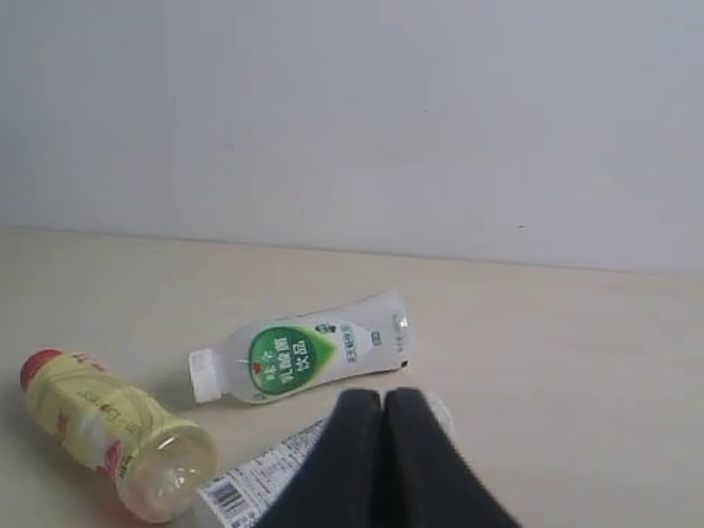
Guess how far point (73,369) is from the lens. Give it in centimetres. 55.1 centimetres
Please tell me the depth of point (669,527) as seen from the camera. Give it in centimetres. 44.4 centimetres
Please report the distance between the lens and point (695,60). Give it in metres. 0.611 metres
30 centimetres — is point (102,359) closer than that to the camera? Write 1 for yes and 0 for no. 0
